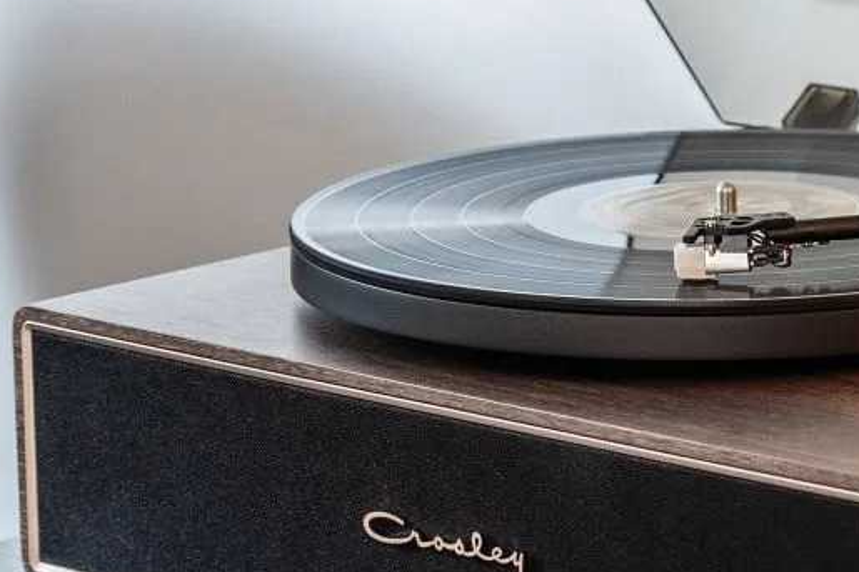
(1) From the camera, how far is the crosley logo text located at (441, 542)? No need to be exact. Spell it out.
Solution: Four feet
